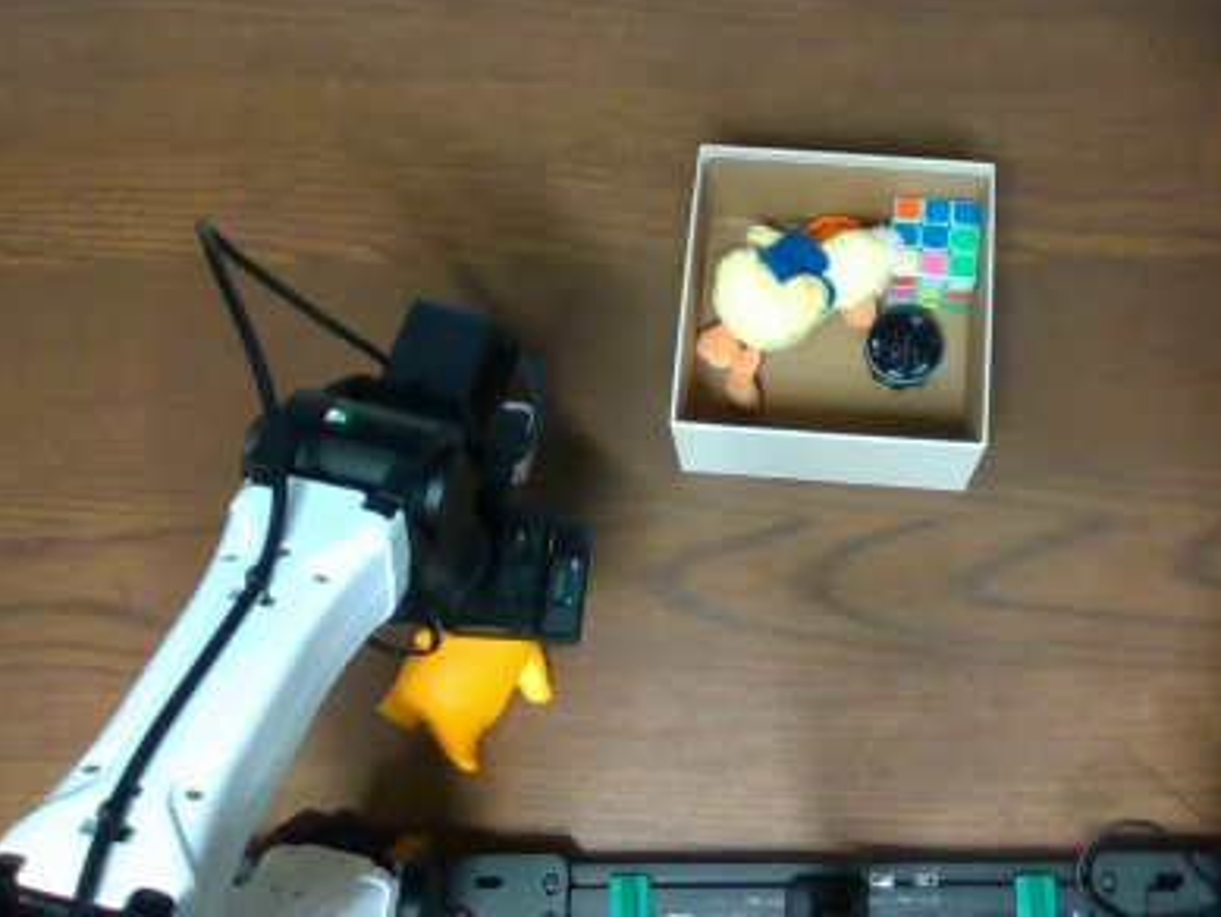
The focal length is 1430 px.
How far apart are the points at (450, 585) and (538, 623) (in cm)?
6.7
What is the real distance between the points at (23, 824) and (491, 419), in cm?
28.6
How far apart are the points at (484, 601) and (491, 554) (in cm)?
3.0
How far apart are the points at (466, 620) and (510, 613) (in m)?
0.023
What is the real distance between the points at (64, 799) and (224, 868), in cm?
5.5
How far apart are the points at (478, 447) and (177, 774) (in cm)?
24.6
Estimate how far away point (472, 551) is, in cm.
68.6
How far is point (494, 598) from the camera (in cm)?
73.2
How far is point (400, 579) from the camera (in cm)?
56.7
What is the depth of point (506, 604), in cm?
73.1
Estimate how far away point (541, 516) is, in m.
0.748
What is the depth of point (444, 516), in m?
0.589
